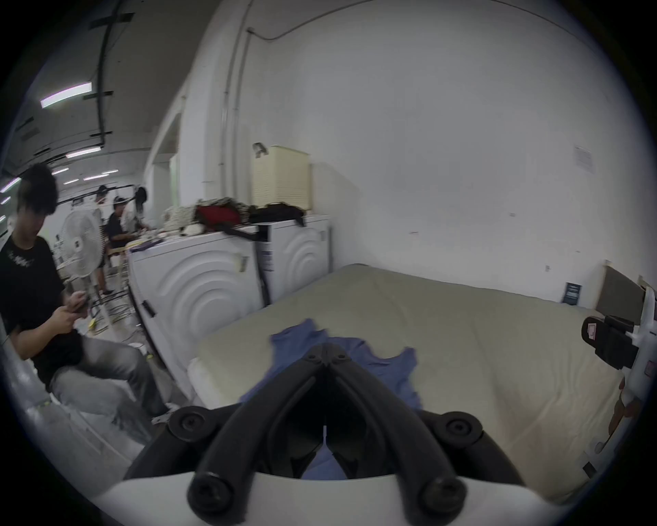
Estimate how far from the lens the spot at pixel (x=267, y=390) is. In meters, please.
approximately 0.064 m

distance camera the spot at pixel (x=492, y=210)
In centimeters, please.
approximately 85.8 cm

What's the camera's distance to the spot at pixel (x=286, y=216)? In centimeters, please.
approximately 102.3 cm

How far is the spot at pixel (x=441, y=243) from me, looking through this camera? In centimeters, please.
approximately 109.0 cm

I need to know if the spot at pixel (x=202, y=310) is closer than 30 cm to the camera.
nope

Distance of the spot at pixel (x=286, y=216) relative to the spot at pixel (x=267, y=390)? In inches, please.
approximately 40.5 in

